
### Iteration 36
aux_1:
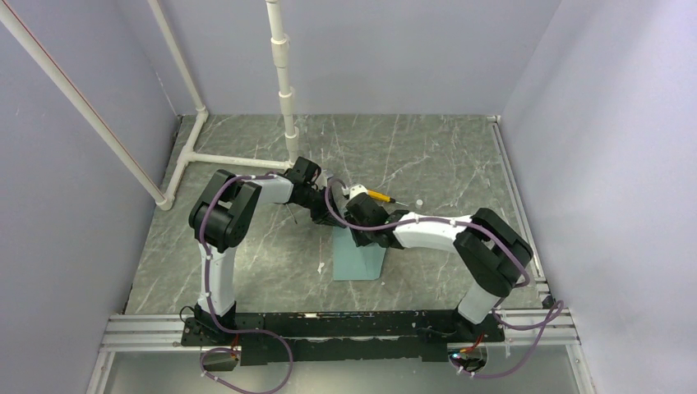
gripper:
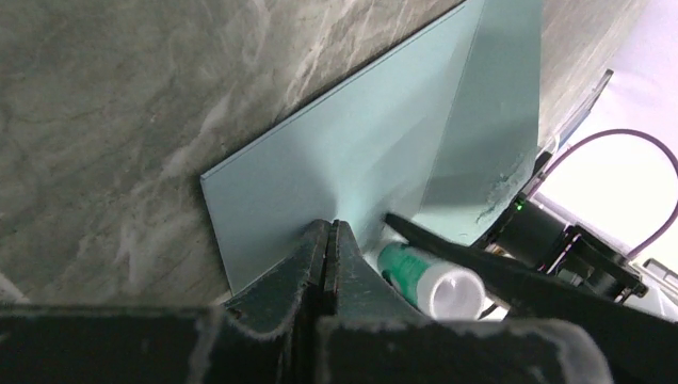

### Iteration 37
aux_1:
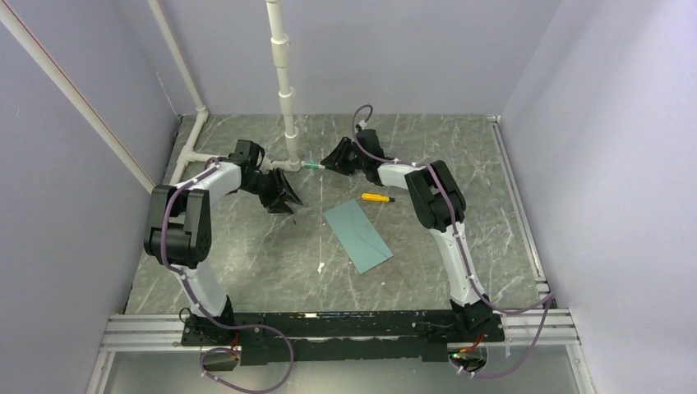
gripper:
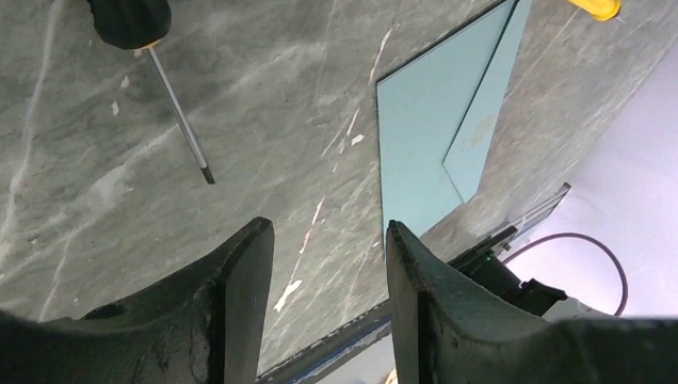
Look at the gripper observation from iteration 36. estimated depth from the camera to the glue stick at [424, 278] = 16.9 cm.
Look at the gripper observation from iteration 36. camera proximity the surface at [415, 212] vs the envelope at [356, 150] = The envelope at [356, 150].
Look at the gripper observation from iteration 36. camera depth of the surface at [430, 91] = 15.1 cm.
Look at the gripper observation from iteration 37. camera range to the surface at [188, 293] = 8.6 cm.
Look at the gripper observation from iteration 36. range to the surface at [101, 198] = 7.7 cm.
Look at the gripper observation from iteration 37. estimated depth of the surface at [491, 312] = 7.7 cm.
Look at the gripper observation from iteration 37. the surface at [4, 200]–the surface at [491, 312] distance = 13.7 cm.
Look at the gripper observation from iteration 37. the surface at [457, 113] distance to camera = 28.1 cm.
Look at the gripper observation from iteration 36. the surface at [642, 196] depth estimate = 70.3 cm.
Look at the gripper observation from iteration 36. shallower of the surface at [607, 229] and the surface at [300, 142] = The surface at [300, 142].
